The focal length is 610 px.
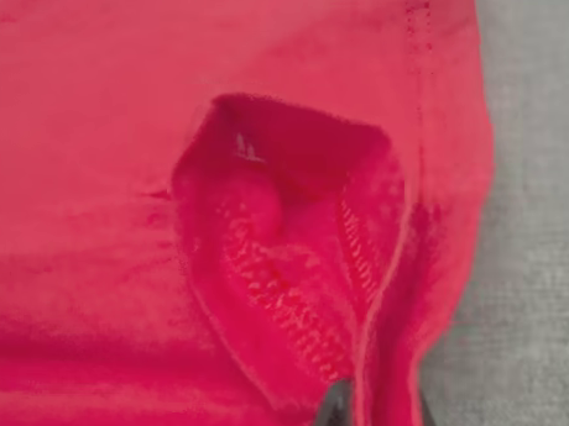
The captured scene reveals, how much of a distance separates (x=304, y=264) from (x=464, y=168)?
0.136ft

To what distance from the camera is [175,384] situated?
12.3 centimetres

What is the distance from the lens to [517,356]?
10.9 centimetres

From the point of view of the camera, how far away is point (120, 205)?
0.155 metres

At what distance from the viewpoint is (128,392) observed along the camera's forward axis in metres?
0.125

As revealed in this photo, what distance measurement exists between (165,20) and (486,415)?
6.85 inches

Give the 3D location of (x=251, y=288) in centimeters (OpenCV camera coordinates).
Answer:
(-0.7, 1.6, 12.8)

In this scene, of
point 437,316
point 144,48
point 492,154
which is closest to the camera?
point 437,316

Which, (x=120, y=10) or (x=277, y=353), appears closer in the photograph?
(x=277, y=353)

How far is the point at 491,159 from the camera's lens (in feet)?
0.441

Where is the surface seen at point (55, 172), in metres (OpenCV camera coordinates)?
(-0.060, -0.010, 0.176)

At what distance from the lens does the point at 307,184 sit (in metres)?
0.147

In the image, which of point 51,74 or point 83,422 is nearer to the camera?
point 83,422

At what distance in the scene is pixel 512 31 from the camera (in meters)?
0.181

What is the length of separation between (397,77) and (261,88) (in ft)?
0.113

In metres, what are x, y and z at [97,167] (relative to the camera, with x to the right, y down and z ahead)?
(-0.049, -0.011, 0.174)

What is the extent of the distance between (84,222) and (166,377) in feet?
0.151

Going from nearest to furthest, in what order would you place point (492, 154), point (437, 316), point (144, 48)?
point (437, 316) < point (492, 154) < point (144, 48)

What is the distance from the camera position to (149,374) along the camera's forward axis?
4.96 inches

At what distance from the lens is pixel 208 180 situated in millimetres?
149

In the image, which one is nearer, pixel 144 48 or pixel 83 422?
pixel 83 422

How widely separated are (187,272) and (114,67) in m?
0.102

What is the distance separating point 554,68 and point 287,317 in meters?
0.102
